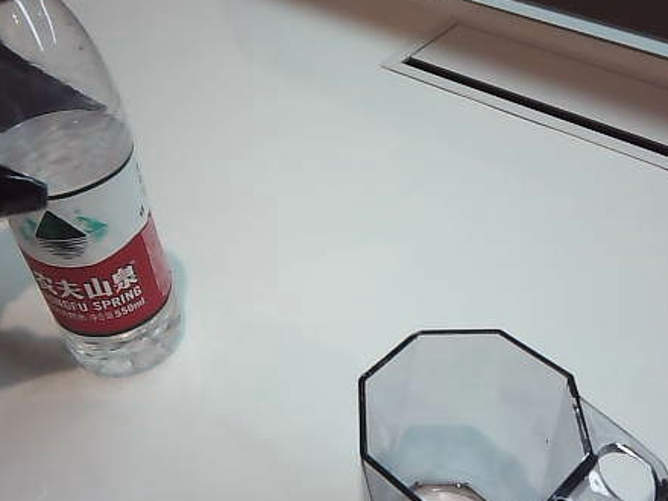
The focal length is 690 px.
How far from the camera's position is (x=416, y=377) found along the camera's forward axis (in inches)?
10.66

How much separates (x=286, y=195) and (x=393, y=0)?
33.0 cm

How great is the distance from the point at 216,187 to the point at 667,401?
0.319 meters

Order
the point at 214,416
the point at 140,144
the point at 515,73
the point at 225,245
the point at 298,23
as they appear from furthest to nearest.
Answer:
1. the point at 298,23
2. the point at 515,73
3. the point at 140,144
4. the point at 225,245
5. the point at 214,416

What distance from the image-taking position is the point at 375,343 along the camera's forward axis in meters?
0.388

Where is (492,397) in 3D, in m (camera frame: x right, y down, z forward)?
(0.064, 0.059, 0.275)

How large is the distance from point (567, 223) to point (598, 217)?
0.077 feet

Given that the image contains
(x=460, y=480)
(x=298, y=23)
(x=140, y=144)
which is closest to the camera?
(x=460, y=480)

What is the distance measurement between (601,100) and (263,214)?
0.988ft

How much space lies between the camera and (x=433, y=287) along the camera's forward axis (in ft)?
1.380

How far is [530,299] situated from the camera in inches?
16.20

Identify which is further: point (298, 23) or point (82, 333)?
point (298, 23)

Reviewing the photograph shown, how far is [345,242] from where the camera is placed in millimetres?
453

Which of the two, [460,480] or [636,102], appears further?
[636,102]

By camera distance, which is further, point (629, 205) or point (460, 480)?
point (629, 205)

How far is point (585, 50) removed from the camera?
635 mm

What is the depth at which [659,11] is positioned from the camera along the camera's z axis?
57.8cm

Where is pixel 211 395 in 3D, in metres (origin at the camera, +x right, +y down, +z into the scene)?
(-0.065, 0.077, 0.364)

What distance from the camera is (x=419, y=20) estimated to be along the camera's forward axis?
0.689m

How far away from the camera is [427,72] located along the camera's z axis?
61.6cm

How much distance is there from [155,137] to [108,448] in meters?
0.280

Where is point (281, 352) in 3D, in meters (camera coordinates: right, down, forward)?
(-0.029, 0.058, 0.385)

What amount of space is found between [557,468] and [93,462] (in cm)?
21.9
